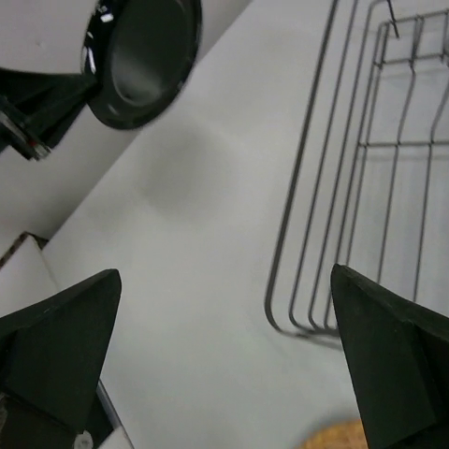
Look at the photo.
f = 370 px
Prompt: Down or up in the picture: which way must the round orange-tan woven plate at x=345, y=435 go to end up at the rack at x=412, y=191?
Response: up

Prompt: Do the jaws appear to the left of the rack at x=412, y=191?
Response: yes

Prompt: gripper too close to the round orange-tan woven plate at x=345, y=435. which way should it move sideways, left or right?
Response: left

